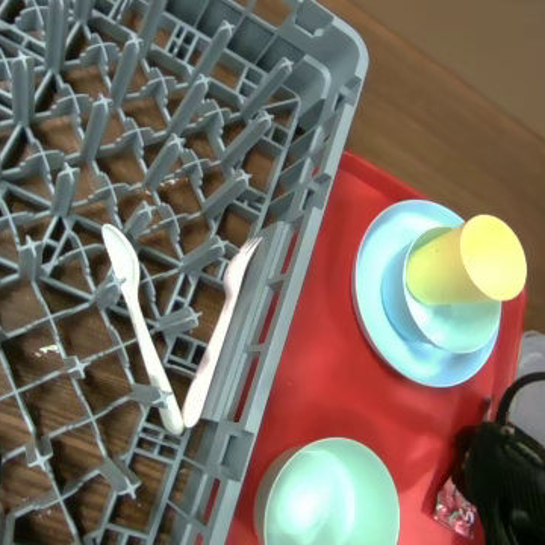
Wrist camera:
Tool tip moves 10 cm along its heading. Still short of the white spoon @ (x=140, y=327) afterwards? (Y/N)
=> Y
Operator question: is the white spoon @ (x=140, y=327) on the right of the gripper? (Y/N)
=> N
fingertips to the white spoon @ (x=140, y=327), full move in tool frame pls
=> left: 6.7 cm, then down: 11.7 cm, then forward: 22.8 cm
